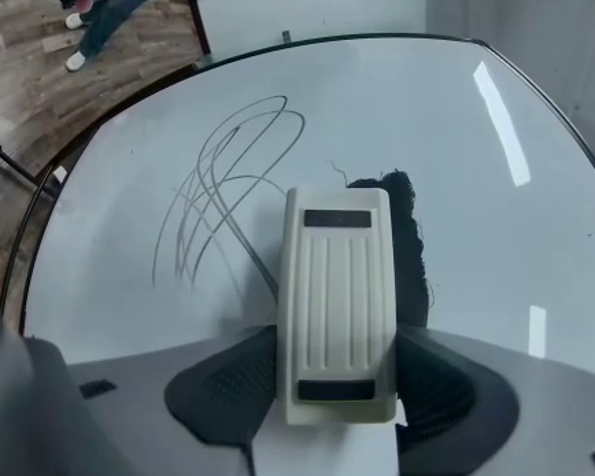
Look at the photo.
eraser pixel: (336, 298)
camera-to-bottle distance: bottle not visible
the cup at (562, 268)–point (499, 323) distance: not in this picture
